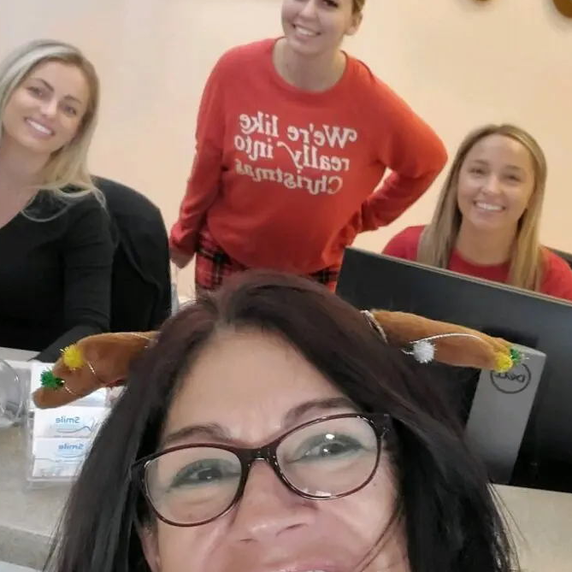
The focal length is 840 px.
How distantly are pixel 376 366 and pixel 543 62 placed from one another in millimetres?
2497

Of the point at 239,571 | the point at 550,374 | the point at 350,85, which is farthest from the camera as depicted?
the point at 350,85

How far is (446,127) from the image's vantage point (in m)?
3.11

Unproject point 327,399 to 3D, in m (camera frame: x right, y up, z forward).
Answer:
(0.04, -0.11, 0.81)

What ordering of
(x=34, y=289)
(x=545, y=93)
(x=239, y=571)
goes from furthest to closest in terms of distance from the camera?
(x=545, y=93)
(x=34, y=289)
(x=239, y=571)

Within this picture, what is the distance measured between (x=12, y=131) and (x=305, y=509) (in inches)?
52.2

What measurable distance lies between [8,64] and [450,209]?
3.33 ft

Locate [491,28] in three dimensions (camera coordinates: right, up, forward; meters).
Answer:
(0.74, 0.93, 2.97)

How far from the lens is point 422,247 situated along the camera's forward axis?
6.31ft

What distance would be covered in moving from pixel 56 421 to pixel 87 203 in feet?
2.65

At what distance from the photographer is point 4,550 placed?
983 millimetres

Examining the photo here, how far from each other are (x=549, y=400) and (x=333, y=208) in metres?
1.14

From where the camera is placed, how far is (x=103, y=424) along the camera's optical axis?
857 millimetres

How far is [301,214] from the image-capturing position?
85.3 inches

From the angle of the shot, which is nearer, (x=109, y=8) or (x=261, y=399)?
(x=261, y=399)

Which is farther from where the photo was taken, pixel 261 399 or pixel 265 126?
pixel 265 126

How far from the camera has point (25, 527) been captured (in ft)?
3.18

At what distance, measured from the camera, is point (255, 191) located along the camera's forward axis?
2.16 meters

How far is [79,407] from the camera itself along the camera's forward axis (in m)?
1.05

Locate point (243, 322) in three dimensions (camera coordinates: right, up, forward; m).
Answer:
(-0.04, -0.04, 0.85)

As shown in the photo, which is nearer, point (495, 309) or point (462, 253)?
point (495, 309)

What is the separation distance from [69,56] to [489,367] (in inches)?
52.5

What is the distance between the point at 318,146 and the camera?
2.10m
